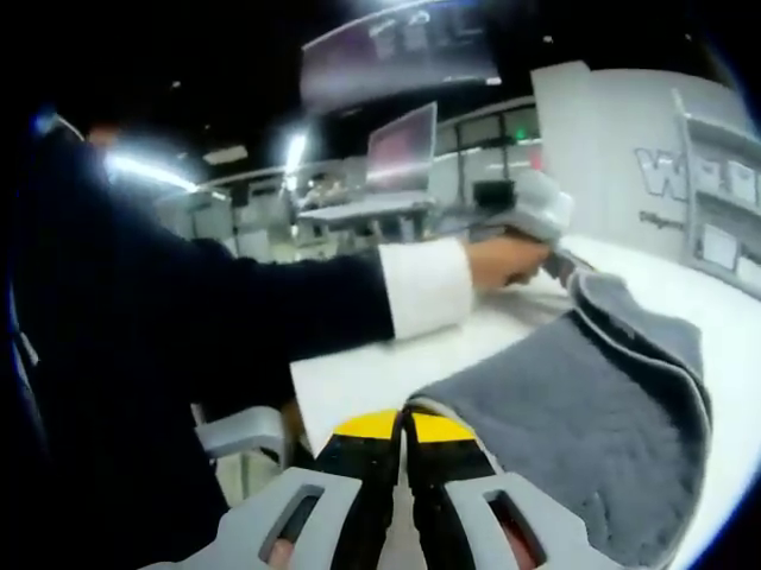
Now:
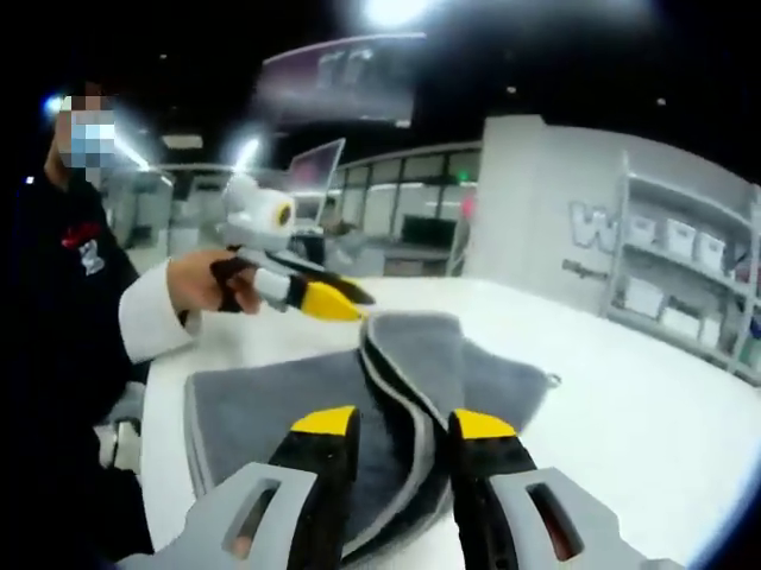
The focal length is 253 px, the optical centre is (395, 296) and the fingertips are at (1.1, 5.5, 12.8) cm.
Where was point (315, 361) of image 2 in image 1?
[549, 336]
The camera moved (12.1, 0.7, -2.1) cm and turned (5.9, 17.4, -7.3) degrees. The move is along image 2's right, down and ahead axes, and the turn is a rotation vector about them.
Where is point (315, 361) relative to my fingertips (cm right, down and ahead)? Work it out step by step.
Same point in image 1: (549, 336)
Lens distortion: too large to triangulate
Depth by eye: about 22.4 cm
Right of the camera: about -7.5 cm
Down from the camera: about 6.2 cm
From the fingertips = (right, down, depth) - fingertips = (-7.5, 6.2, 22.4) - (1.1, 5.5, 12.8) = (-8.6, 0.7, 9.6) cm
Between the fingers? no
